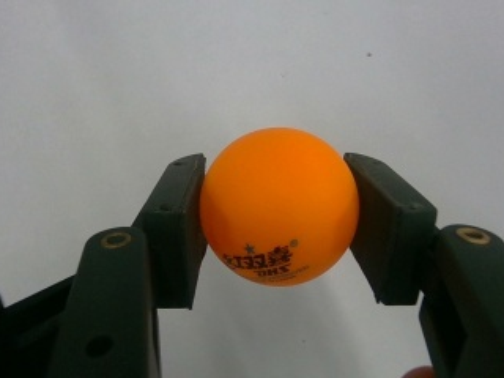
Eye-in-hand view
the orange ball at pixel (x=279, y=200) width (centimetres) = 4
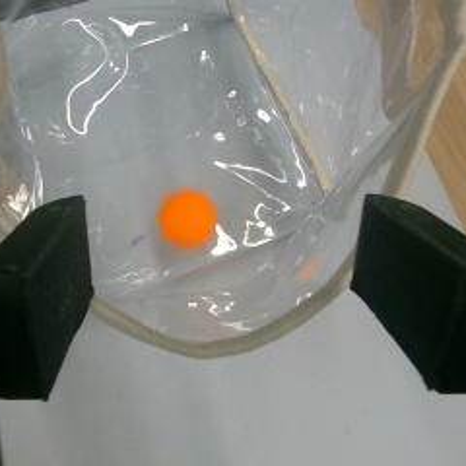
the orange ping-pong ball at pixel (x=187, y=210) width (centimetres) = 4
